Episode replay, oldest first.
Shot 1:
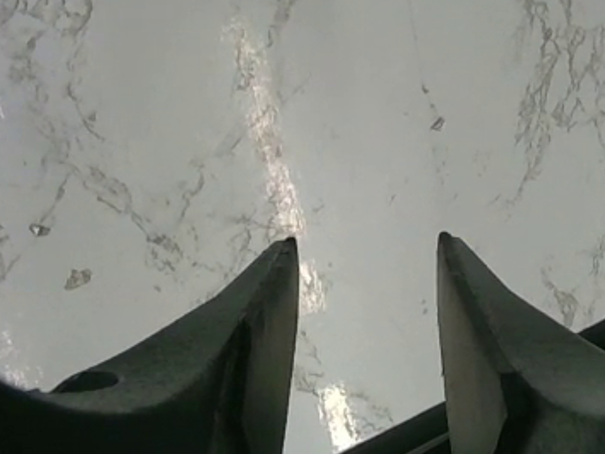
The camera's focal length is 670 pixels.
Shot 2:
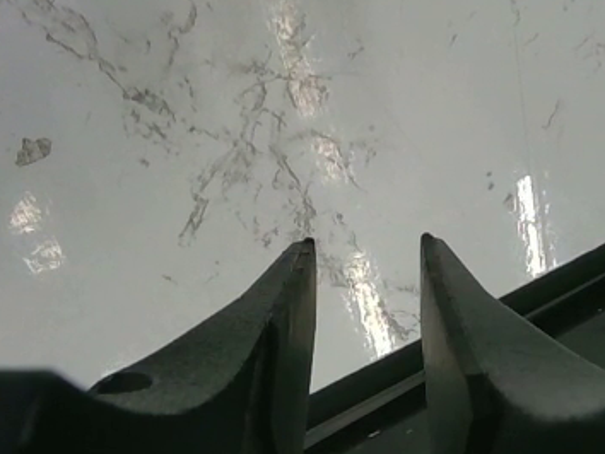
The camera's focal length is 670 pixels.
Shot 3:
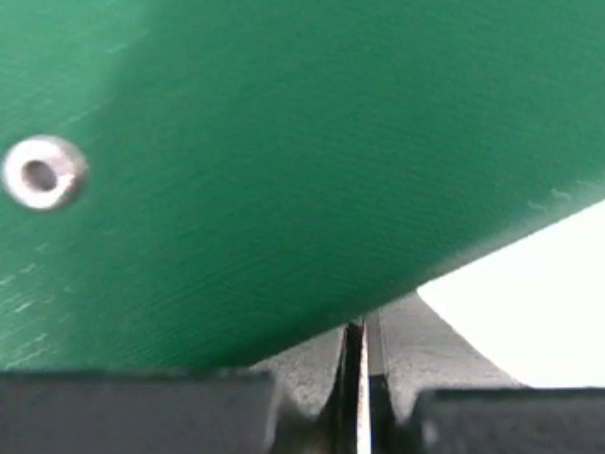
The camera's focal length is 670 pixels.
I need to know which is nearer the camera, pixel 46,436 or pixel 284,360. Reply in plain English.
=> Should be pixel 46,436.
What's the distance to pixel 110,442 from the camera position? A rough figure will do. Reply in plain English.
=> That's 4 centimetres.
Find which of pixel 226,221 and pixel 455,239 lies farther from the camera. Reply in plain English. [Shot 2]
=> Pixel 455,239, it's more distant.
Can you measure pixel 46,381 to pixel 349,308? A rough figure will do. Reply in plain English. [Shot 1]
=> Around 13 centimetres, point to point.
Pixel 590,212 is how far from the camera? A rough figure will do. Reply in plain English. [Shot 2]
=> Roughly 30 centimetres from the viewpoint.
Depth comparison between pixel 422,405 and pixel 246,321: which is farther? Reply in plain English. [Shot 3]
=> Pixel 246,321, by depth.
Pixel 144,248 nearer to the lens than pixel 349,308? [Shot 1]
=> Yes
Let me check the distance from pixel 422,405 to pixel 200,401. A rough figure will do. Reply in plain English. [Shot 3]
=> That's roughly 1 centimetre.
